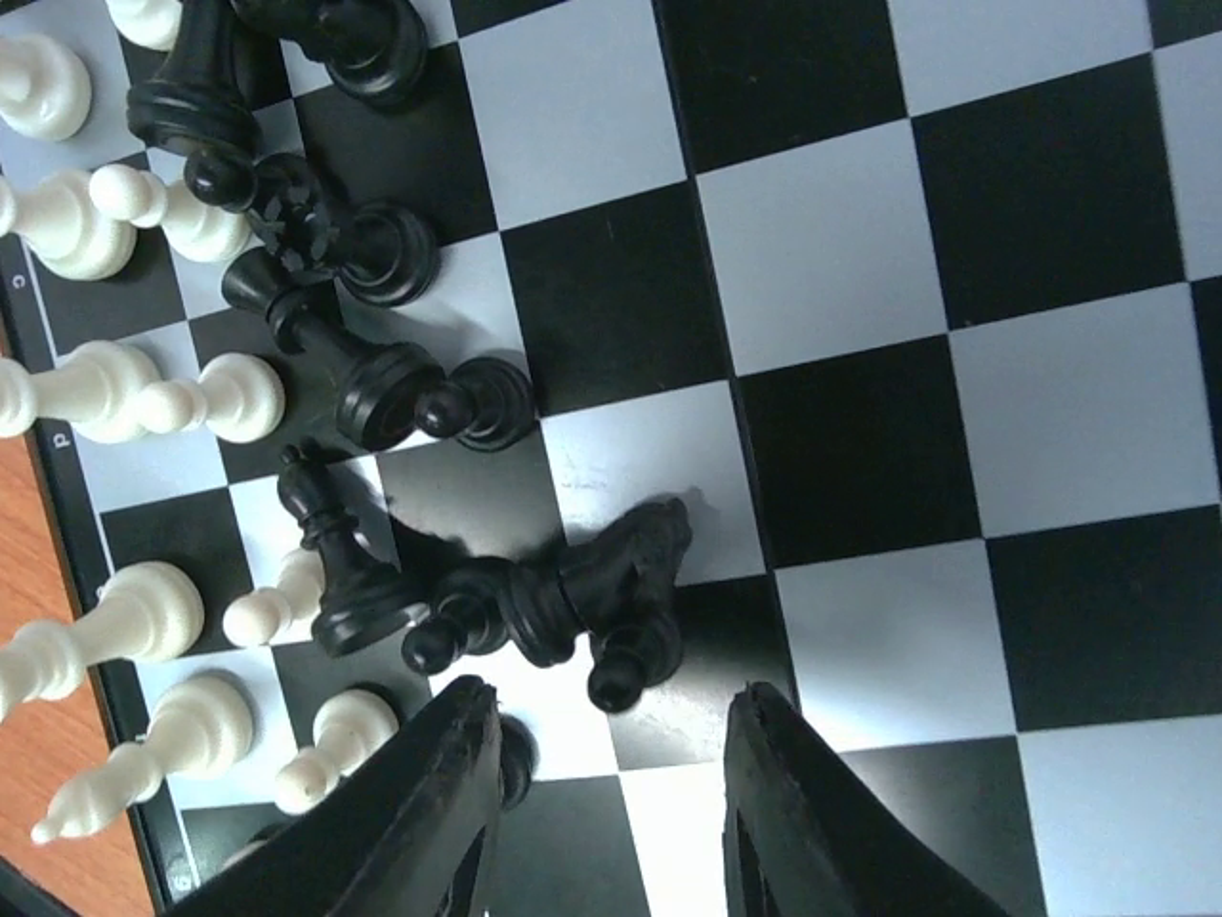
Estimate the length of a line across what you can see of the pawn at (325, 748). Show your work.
True size ~ 2.3 cm
Edge pixels: (275, 796), (380, 699)
Apparent size = sqrt((380 - 275)**2 + (796 - 699)**2) = 143 px
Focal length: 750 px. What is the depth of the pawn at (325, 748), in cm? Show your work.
Depth = focal length * true size / apparent size = 750 * 2.3 / 143 = 12.1 cm
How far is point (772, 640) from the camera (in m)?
0.121
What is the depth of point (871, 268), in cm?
11.1
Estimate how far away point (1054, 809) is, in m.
0.115
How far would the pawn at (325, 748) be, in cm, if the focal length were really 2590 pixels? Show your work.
Depth = focal length * true size / apparent size = 2590 * 2.3 / 143 = 41.7 cm
